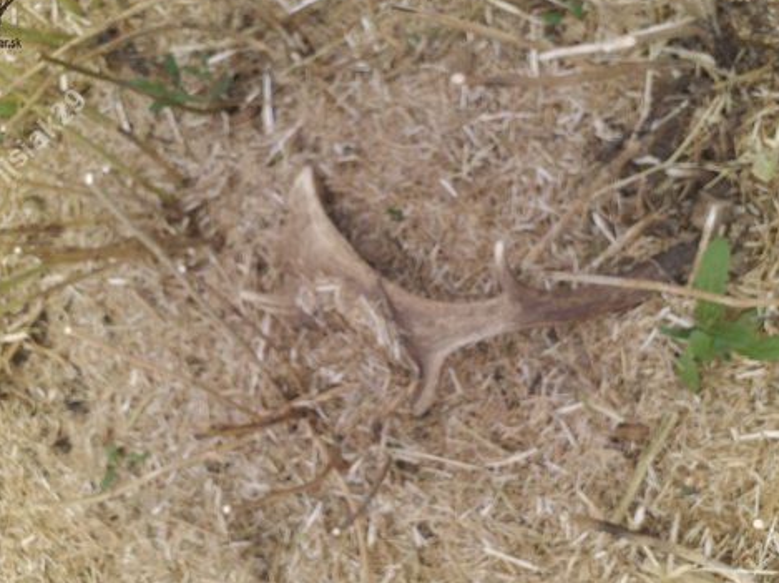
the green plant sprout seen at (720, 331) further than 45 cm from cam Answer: yes
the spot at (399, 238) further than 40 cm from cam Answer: yes
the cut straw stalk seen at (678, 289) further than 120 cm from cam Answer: no
